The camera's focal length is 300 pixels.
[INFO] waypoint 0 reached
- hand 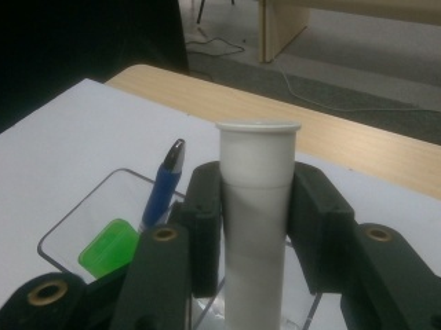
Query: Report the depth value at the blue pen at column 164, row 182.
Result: 0.149 m
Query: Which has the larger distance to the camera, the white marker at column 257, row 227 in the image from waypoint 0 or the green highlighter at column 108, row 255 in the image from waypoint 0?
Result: the green highlighter
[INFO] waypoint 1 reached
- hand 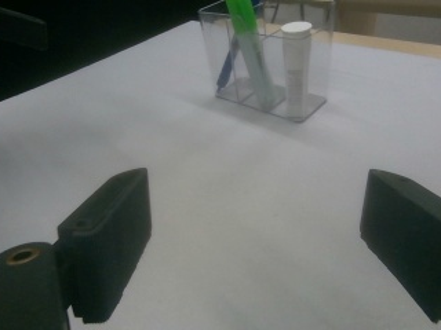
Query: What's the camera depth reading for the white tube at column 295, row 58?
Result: 0.262 m
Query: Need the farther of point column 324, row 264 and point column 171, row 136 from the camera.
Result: point column 171, row 136
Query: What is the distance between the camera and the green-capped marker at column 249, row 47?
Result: 0.291 m
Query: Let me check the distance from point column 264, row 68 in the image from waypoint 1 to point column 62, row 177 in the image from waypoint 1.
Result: 0.227 m
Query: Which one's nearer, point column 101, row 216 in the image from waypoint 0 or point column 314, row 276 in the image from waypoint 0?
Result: point column 314, row 276 in the image from waypoint 0
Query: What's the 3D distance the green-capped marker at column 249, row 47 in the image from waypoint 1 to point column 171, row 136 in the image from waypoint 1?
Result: 0.122 m
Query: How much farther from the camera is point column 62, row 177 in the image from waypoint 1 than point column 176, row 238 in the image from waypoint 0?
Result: 0.237 m
